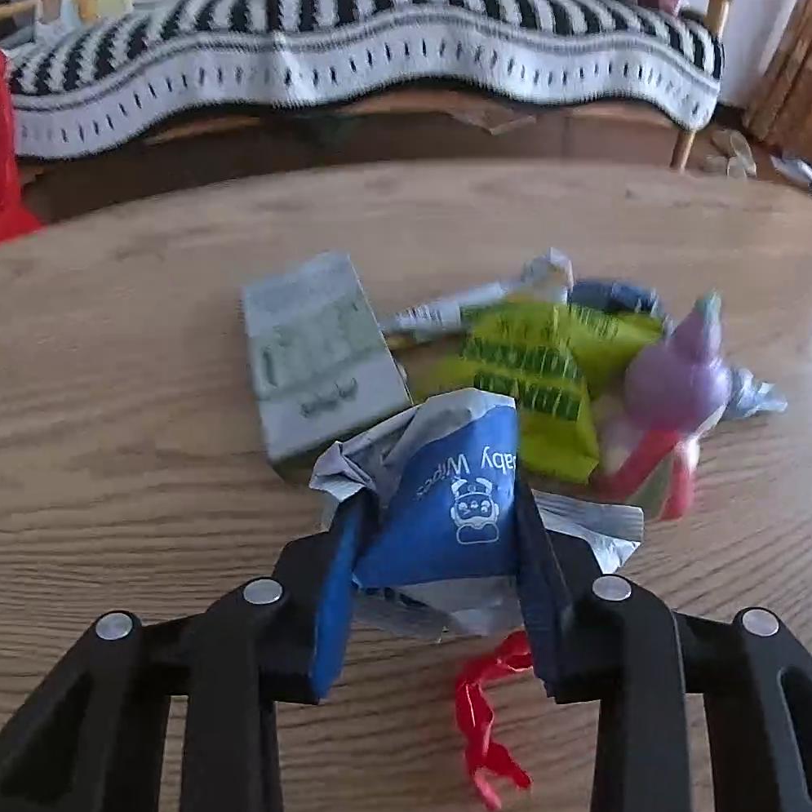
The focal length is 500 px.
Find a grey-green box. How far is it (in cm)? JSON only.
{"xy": [323, 356], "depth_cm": 19.5}
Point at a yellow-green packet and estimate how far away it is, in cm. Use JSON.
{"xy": [543, 374], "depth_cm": 16.8}
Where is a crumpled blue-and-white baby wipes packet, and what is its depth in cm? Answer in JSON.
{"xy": [462, 462], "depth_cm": 11.3}
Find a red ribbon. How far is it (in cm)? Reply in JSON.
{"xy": [486, 716], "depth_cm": 13.0}
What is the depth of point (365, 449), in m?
0.127
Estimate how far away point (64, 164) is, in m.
0.681
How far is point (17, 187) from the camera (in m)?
0.596
